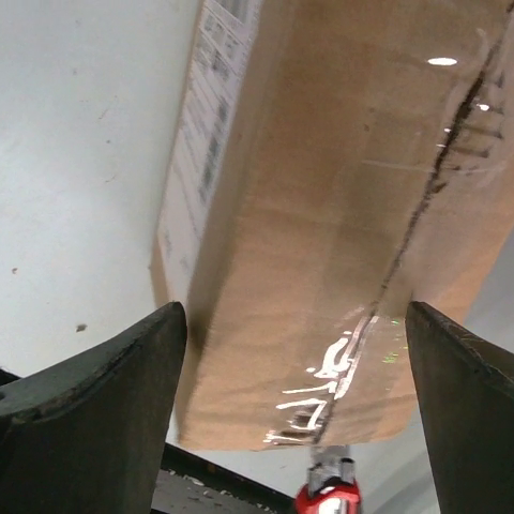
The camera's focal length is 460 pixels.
- if the hand moves 4 centimetres straight ahead, does it still fall short of the box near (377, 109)
- no
- With a tolerance of 3 centimetres, is the gripper pointed at the white label?
- no
- quick check: the box left or right of the tool tip
- right
